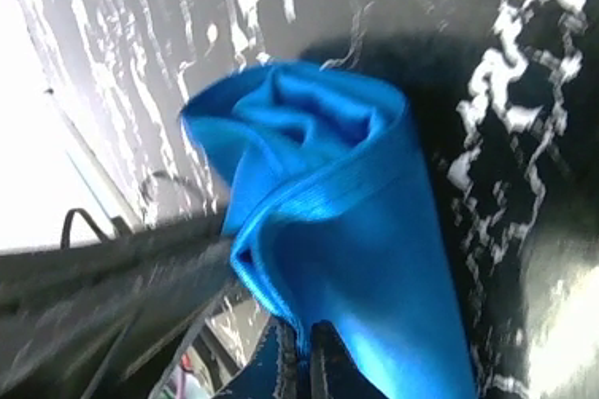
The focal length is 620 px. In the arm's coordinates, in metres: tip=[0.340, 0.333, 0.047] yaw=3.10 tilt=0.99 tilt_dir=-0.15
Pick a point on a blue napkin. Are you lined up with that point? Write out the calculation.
Blue napkin: pixel (315, 148)
Going straight down, the gripper lands at: (420, 263)
Gap right in the picture ≈ -0.016 m
Gap up in the picture ≈ 0.037 m
Picture right, in the arm's axes = (cos(yaw), sin(yaw)) = (cos(3.10), sin(3.10)) = (-0.999, 0.042)
Picture up, in the arm's axes = (-sin(yaw), cos(yaw)) = (-0.042, -0.999)
Move = gap right · picture right + gap up · picture up = -0.016 · (-0.999, 0.042) + 0.037 · (-0.042, -0.999) = (0.014, -0.038) m
Target = tip + move = (0.340, 0.333) + (0.014, -0.038) = (0.354, 0.295) m
Distance to move = √(0.014² + (-0.038)²) = 0.040 m
Lined up (within 0.02 m)? 0.040 ≥ 0.02, so no
